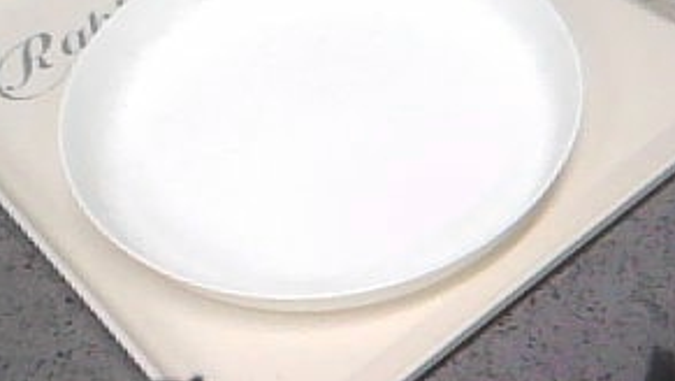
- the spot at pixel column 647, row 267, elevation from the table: 0 mm
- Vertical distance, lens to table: 301 mm
